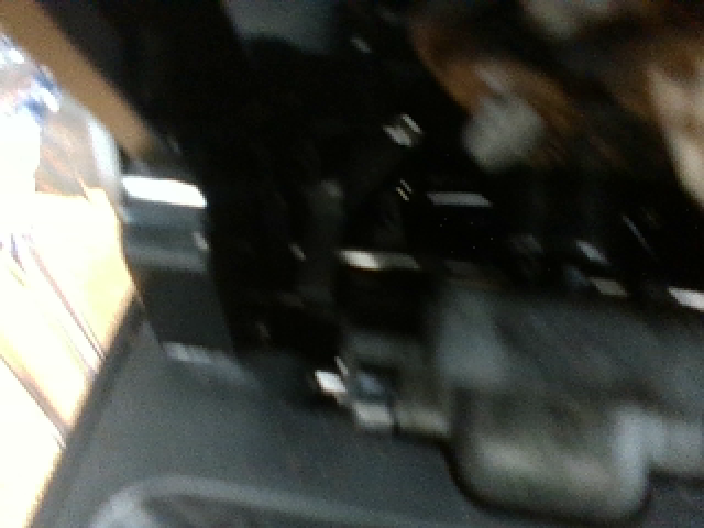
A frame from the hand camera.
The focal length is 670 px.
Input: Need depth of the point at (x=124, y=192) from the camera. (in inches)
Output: It's 3.1 in away.
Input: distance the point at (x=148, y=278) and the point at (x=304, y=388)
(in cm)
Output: Straight line: 2.5 cm.
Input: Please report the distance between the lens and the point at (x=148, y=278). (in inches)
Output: About 3.2 in from the camera.
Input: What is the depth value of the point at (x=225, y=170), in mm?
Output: 77 mm, roughly.
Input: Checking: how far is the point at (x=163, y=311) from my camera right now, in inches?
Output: Somewhere near 3.4 in.
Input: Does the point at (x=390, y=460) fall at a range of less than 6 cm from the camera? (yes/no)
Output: no
